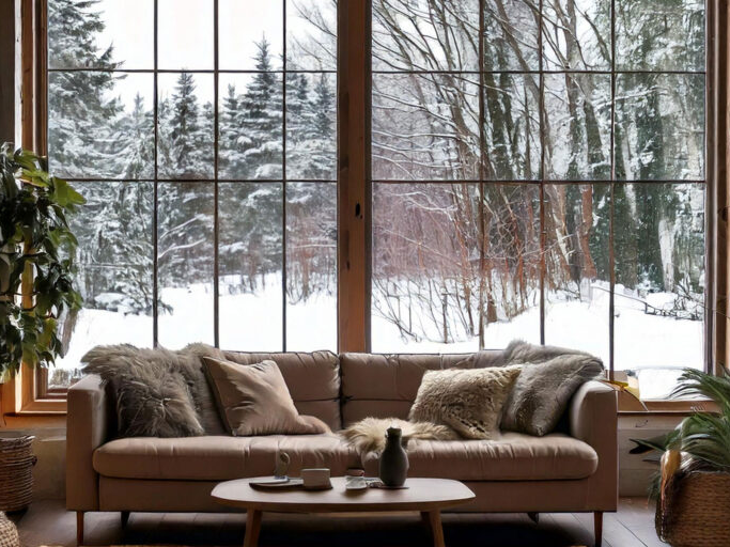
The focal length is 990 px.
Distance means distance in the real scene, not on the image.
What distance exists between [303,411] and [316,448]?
555mm

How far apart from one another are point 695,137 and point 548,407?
1919mm

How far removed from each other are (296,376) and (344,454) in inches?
28.4

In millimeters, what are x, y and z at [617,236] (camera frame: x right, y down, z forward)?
(1354, -198, 5344)

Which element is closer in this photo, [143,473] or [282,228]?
[143,473]

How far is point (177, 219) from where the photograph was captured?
526 cm

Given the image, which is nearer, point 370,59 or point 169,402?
point 169,402

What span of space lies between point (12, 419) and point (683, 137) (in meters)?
3.86

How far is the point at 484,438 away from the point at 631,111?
2120 millimetres

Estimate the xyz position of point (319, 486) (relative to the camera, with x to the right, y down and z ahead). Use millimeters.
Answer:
(-165, 764, 3550)

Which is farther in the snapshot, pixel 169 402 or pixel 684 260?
pixel 684 260

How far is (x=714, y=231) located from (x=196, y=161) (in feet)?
9.15

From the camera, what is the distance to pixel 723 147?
5.34 metres

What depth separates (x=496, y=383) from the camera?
4.47m

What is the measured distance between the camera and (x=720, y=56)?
5341mm

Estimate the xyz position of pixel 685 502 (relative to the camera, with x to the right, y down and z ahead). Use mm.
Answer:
(1291, 923, 4012)

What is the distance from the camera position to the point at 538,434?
4357 mm

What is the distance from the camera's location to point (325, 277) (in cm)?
531

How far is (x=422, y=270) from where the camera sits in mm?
5315

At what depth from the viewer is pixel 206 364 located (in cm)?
461

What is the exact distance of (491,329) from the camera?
210 inches
